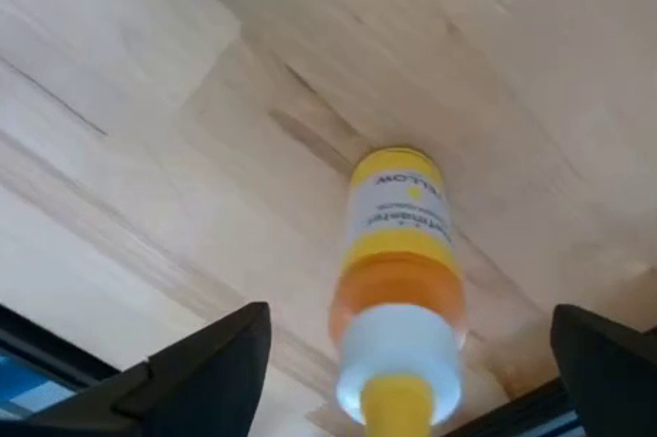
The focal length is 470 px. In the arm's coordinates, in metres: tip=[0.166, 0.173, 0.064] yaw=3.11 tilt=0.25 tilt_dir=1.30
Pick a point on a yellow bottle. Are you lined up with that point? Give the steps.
Yellow bottle: at (396, 300)
Spot straight below the gripper: (417, 325)
Offset right in the picture ≈ -0.005 m
Offset up in the picture ≈ 0.009 m
Picture right, in the arm's axes = (cos(yaw), sin(yaw)) = (cos(3.11), sin(3.11)) = (-1.000, 0.032)
Picture up, in the arm's axes = (-sin(yaw), cos(yaw)) = (-0.032, -1.000)
Move = offset right × picture right + offset up × picture up = -0.005 × (-1.000, 0.032) + 0.009 × (-0.032, -1.000) = (0.005, -0.009) m
Target = tip + move = (0.166, 0.173) + (0.005, -0.009) = (0.171, 0.164) m
Length of the move = √(0.005² + (-0.009)²) = 0.010 m
Lined up (within 0.02 m)? 0.010 < 0.02, so yes
